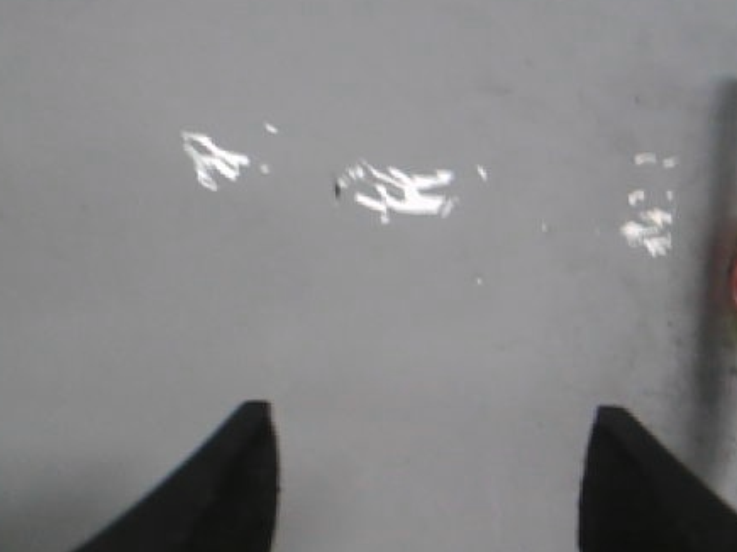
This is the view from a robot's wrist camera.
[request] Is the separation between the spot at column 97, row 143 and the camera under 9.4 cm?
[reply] No.
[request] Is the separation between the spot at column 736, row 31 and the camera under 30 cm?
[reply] Yes.
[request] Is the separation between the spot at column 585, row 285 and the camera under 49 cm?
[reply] Yes.
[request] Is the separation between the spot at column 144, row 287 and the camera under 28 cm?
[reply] Yes.
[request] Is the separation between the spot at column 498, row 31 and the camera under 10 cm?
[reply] No.
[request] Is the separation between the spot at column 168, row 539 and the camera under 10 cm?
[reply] Yes.
